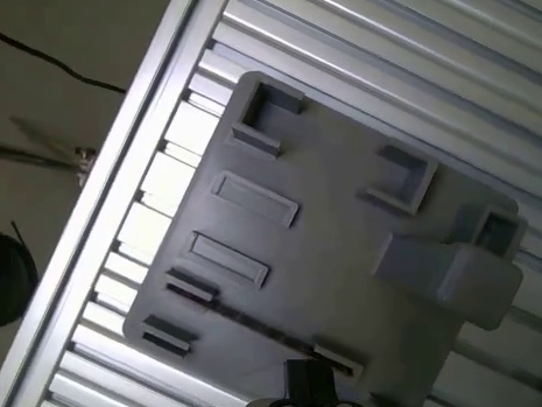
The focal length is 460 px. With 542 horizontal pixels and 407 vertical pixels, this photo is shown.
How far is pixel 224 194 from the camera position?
31.5 centimetres

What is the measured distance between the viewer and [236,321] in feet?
0.975

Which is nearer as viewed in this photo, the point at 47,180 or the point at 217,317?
the point at 217,317

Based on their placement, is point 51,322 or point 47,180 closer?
point 51,322

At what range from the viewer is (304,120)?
0.324 meters

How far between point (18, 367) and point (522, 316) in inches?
14.42

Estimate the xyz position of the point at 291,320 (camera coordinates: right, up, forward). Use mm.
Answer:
(15, -82, 318)

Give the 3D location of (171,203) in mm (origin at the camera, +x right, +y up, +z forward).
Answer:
(-70, 0, 328)

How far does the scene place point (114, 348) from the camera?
323 millimetres

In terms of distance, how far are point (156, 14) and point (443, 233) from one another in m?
1.050

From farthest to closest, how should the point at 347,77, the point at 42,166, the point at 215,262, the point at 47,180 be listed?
the point at 47,180 → the point at 42,166 → the point at 347,77 → the point at 215,262

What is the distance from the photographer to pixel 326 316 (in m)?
0.319

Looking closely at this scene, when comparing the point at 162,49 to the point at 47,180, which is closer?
the point at 162,49

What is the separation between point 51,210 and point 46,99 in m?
0.273

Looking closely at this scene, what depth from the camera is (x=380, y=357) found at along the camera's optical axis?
31.9 cm

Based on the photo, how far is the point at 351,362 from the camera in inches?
11.69

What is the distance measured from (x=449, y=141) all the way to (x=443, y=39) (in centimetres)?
7.3

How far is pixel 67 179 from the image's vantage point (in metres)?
1.139

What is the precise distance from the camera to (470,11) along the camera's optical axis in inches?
13.21

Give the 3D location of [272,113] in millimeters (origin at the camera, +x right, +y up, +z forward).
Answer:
(1, 62, 324)

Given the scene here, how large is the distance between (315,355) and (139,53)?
3.390 ft

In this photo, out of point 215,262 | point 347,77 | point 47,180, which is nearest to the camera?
point 215,262

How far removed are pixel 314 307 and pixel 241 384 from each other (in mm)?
74
